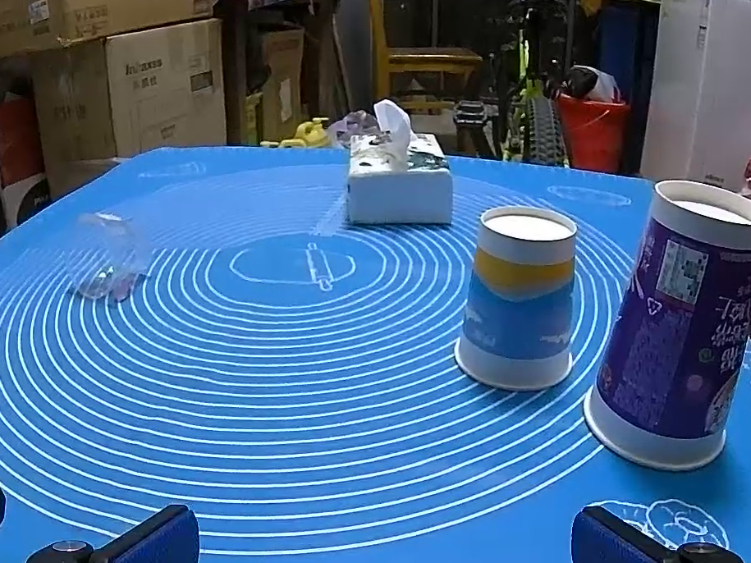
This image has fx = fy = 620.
Operator: In a mirrored copy of the camera image, which side of the tall purple paper cup located at (658,400) would the blue-and-yellow paper cup located at (512,345) appear on: left or right?
1: left
2: right
Robot: 2
Operator: Reading the image from right to left, which do you come to first, the tall purple paper cup located at (658,400) or the blue-and-yellow paper cup located at (512,345)?
1: the tall purple paper cup
2: the blue-and-yellow paper cup
Robot: 1
